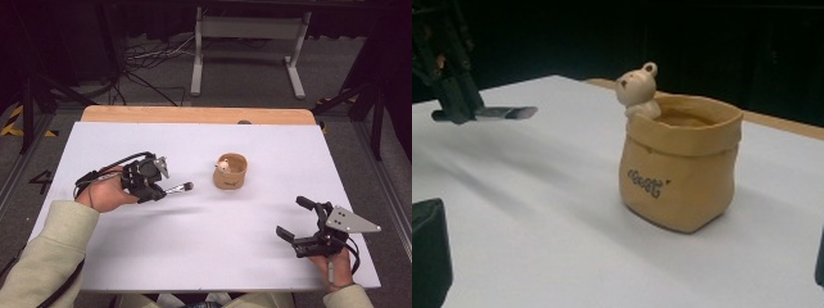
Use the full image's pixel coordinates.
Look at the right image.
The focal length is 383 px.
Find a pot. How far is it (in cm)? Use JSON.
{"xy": [677, 163], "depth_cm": 24.1}
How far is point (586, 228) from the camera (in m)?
0.276
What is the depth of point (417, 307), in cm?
7.4
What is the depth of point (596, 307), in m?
0.208
